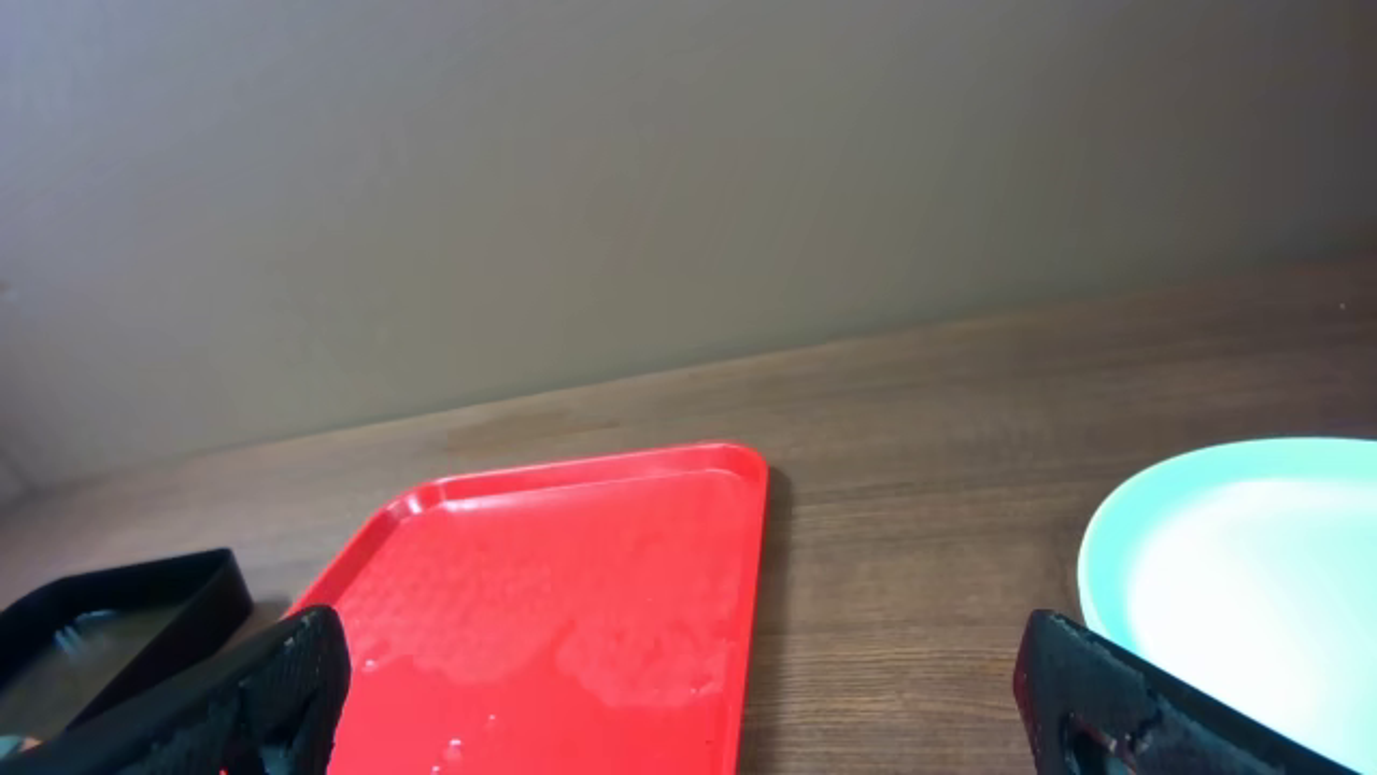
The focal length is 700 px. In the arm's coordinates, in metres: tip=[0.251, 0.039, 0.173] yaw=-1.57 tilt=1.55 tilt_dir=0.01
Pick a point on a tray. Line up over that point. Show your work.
Tray: pixel (538, 590)
Going straight down, the gripper lands: below the picture
Gap right in the picture: about -0.138 m
Gap up in the picture: about 0.247 m
Picture right, in the arm's axes = (cos(yaw), sin(yaw)) = (cos(-1.57), sin(-1.57)) = (0.001, -1.000)
Picture up, in the arm's axes = (-sin(yaw), cos(yaw)) = (1.000, 0.001)
Move = gap right * picture right + gap up * picture up = -0.138 * (0.001, -1.000) + 0.247 * (1.000, 0.001) = (0.247, 0.138) m
New position = tip + move = (0.251, 0.039) + (0.247, 0.138) = (0.498, 0.177) m
Length of the move = sqrt(0.247^2 + 0.138^2) = 0.283 m
Lined up to begin with (within 0.02 m)? 0.283 >= 0.02, so no
